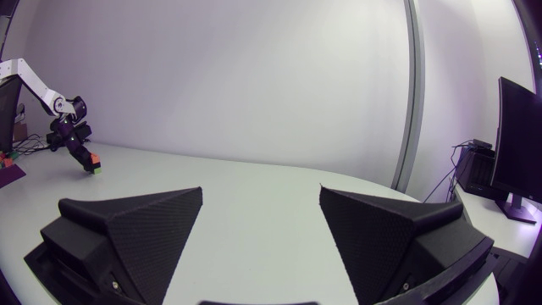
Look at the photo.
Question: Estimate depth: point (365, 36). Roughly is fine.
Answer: About 69cm

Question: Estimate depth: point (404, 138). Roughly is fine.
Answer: About 58cm

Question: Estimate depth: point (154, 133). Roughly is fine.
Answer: About 78cm

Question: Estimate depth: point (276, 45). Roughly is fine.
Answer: About 71cm

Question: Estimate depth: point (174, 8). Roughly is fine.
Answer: About 65cm

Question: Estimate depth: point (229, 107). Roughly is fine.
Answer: About 76cm

